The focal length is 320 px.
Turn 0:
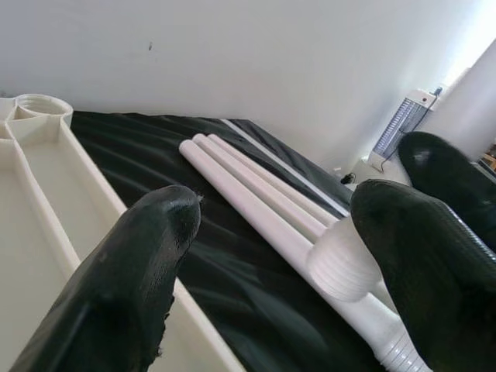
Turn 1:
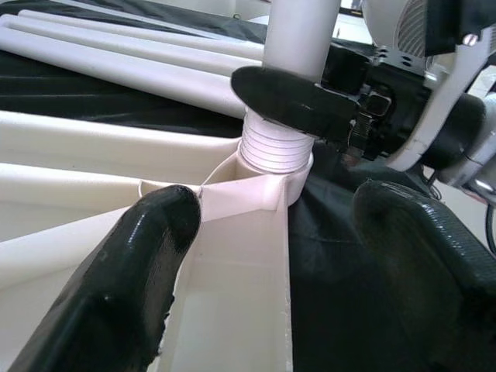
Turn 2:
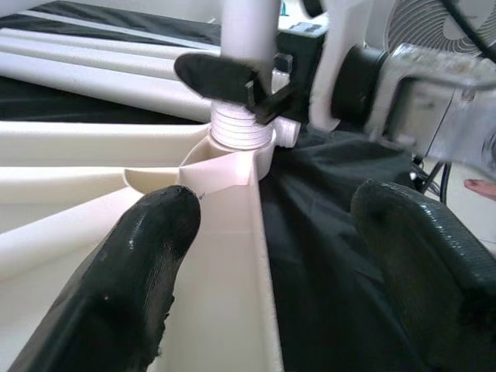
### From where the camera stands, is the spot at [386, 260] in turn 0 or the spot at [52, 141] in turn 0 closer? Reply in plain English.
The closer one is the spot at [386, 260] in turn 0.

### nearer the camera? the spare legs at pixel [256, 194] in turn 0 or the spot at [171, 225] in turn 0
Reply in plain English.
The spot at [171, 225] in turn 0 is closer.

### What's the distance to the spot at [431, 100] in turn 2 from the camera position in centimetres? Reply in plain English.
Somewhere near 16.2 centimetres.

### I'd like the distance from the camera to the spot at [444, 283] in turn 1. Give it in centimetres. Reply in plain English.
It's about 6.1 centimetres away.

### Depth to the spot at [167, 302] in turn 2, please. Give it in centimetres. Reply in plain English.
I'd say 7.3 centimetres.

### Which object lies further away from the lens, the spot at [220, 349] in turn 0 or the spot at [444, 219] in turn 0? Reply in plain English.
The spot at [220, 349] in turn 0 sits farther back.

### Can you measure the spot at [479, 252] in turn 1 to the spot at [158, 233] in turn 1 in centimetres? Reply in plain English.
They're about 6.6 centimetres apart.

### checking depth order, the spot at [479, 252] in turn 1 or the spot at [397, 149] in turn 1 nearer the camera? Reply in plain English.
That would be the spot at [479, 252] in turn 1.

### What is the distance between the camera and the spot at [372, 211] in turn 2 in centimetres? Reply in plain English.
Looks like 8.8 centimetres.

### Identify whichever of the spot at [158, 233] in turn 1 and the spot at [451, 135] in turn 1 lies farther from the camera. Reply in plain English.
The spot at [451, 135] in turn 1 is further away.

